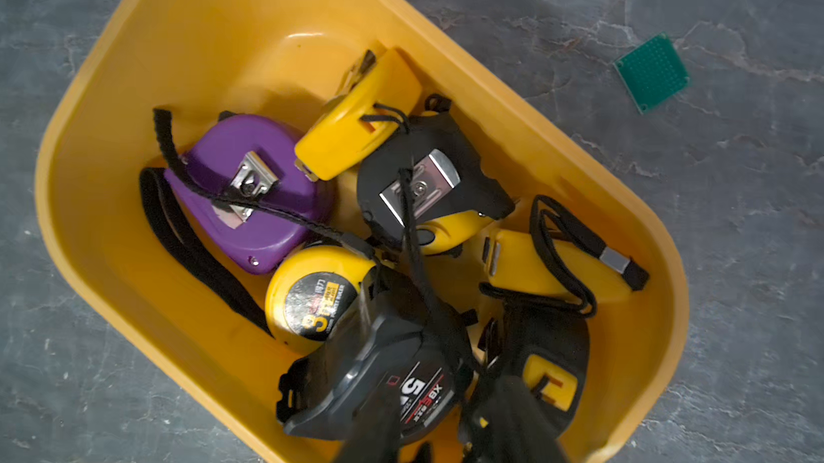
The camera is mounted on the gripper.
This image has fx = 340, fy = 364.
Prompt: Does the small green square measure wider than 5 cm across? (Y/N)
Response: N

